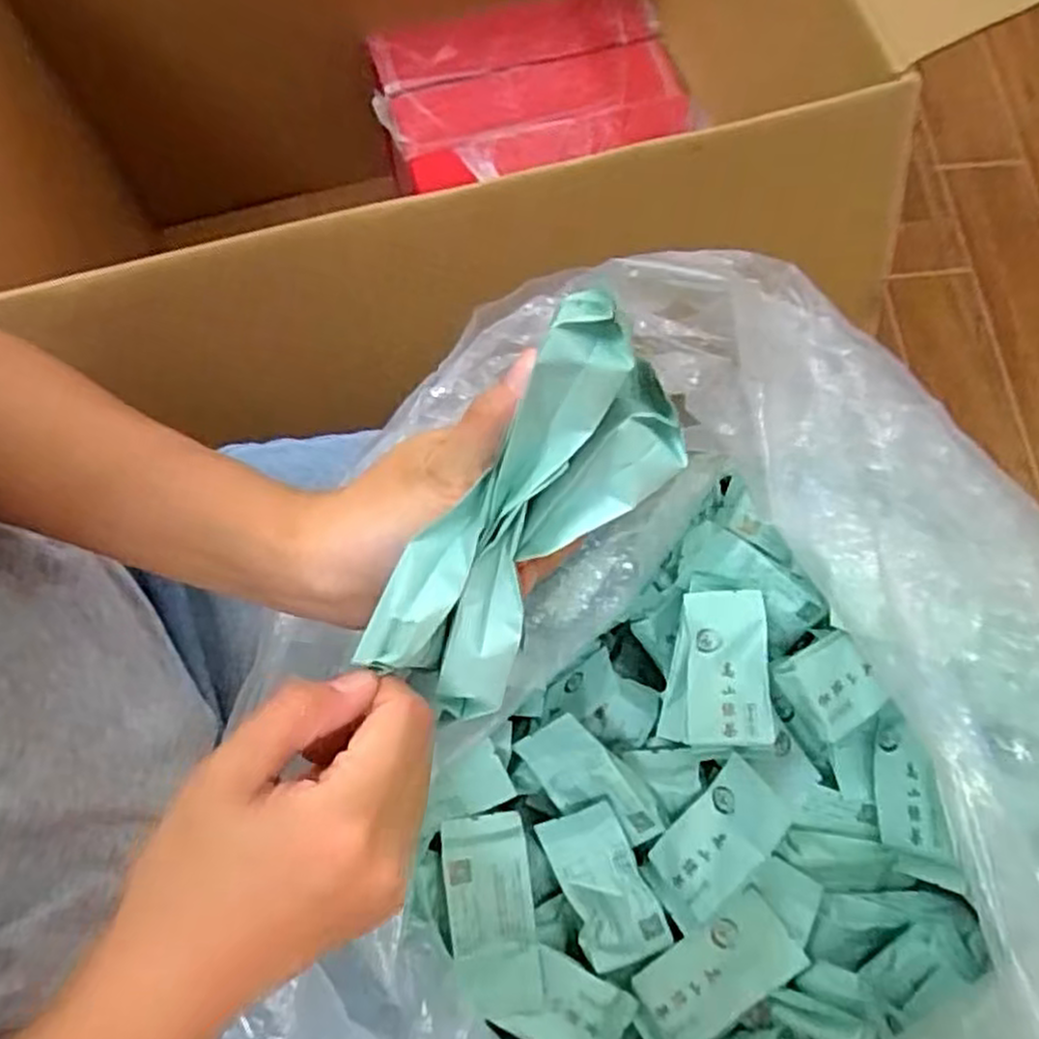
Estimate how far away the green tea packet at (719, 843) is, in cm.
51.3
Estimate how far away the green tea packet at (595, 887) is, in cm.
52.3
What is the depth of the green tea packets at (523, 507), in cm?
24.7
